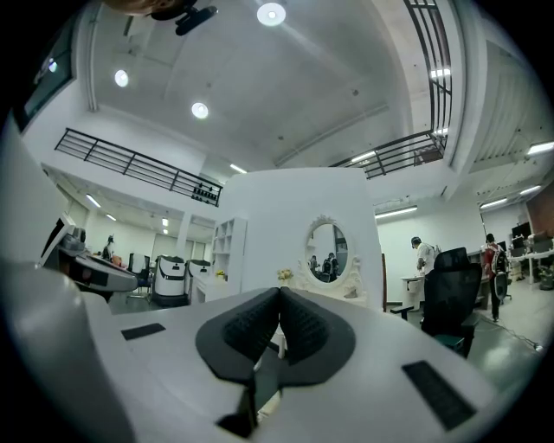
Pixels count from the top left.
Given the spot at (225, 131) and the spot at (313, 202), return the one farther from the camera. -> The spot at (225, 131).
How far is the spot at (213, 220) away from the spot at (261, 161)? -> ~3.78 m.
Please tell me the depth of the spot at (294, 229) as seen from the camera. -> ~1.61 m.
